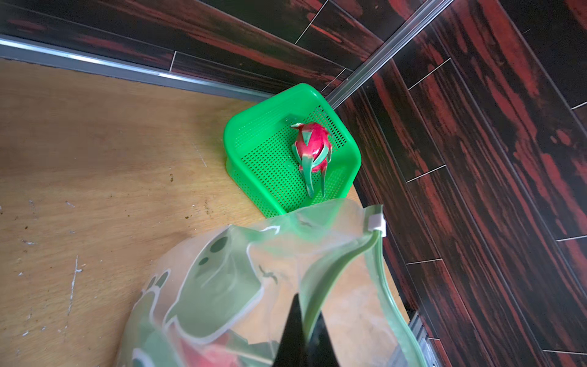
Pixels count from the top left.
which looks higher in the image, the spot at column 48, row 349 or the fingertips The fingertips.
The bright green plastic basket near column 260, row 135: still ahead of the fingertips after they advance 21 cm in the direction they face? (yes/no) Yes.
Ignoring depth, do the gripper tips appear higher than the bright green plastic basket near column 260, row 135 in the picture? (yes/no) No.
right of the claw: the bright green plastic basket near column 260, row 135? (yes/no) No.
